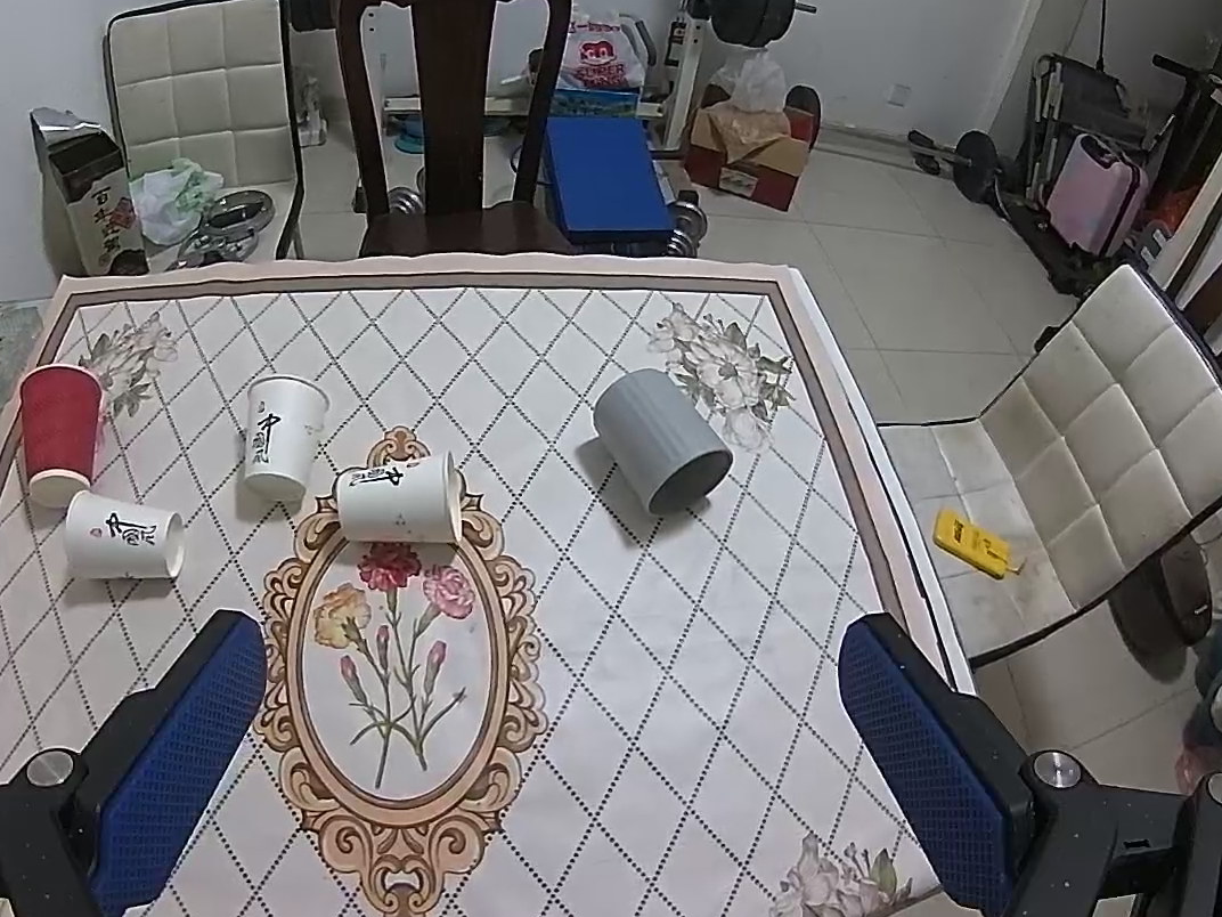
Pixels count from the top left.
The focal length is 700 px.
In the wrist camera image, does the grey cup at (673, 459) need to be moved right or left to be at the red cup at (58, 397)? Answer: left
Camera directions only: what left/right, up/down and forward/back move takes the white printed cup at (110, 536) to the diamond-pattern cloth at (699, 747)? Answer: 0.436 meters to the right / 0.145 meters down / 0.007 meters forward
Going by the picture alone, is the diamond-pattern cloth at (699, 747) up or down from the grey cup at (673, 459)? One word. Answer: down
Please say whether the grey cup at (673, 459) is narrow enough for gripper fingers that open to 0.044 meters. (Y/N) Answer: N
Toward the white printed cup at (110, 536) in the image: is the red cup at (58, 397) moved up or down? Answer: down
